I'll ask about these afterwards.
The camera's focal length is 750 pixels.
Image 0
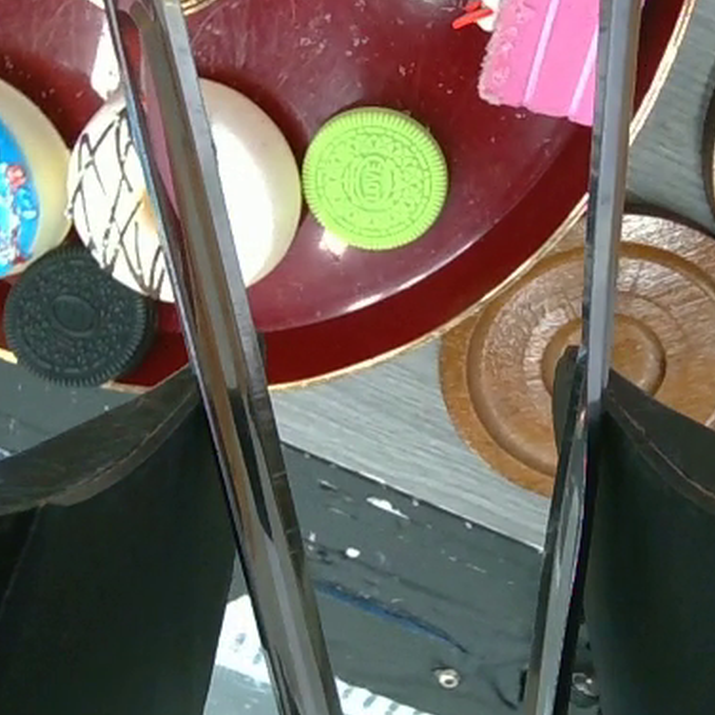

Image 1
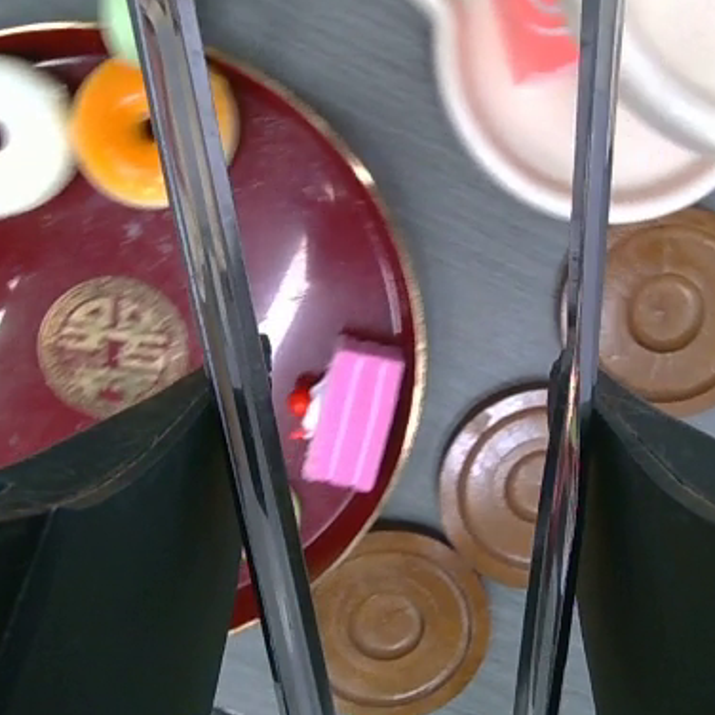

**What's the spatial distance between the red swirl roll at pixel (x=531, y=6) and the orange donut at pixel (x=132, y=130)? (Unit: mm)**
181 millimetres

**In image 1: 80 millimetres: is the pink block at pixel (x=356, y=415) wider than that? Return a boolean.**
False

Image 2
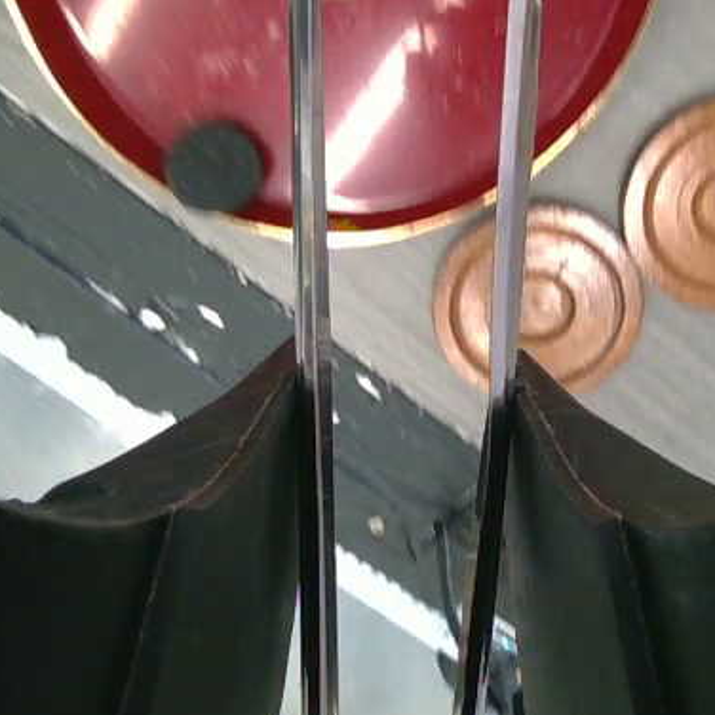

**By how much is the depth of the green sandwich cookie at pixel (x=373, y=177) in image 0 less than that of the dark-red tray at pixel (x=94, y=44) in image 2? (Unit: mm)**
136 millimetres

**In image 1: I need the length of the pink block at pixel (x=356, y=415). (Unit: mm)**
69 millimetres

